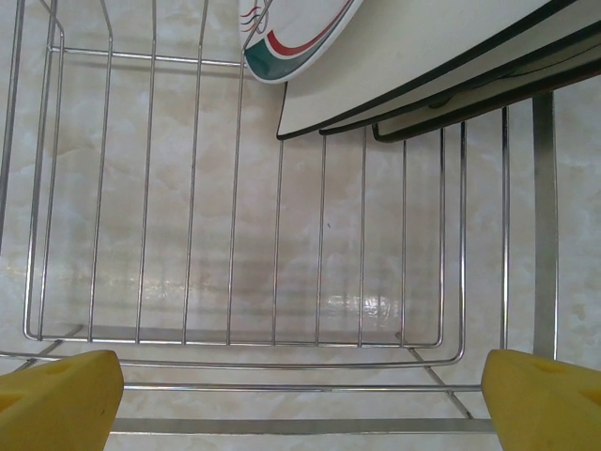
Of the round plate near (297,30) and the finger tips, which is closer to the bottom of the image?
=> the finger tips
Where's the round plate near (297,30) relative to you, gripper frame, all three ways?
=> 0.2 cm left, then 8.4 cm up, then 17.8 cm forward
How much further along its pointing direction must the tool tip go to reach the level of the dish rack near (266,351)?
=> about 13.8 cm
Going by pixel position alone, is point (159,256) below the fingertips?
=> no
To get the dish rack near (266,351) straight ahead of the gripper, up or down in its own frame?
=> down
